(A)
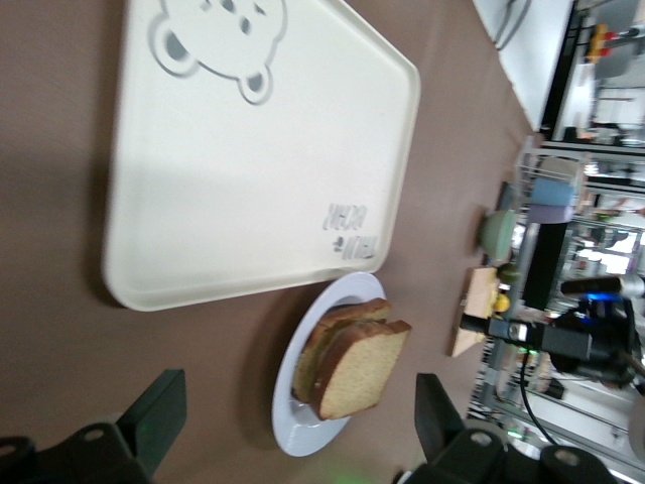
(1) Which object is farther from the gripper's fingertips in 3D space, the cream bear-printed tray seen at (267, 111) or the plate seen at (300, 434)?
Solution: plate
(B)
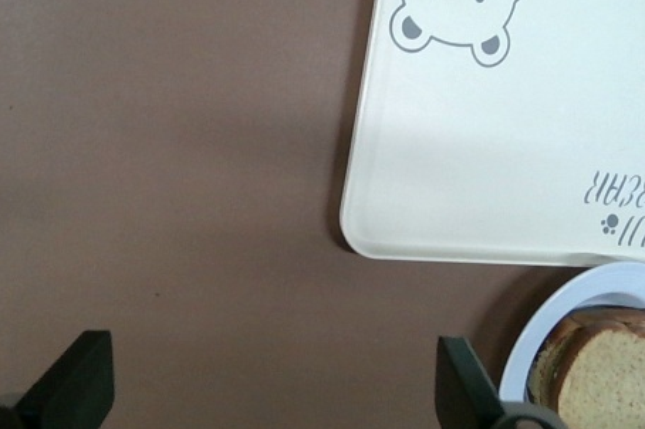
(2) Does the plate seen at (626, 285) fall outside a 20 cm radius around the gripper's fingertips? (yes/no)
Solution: Yes
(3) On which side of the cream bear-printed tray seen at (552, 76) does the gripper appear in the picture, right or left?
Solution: left
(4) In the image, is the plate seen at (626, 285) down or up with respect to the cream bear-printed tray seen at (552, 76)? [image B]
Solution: down
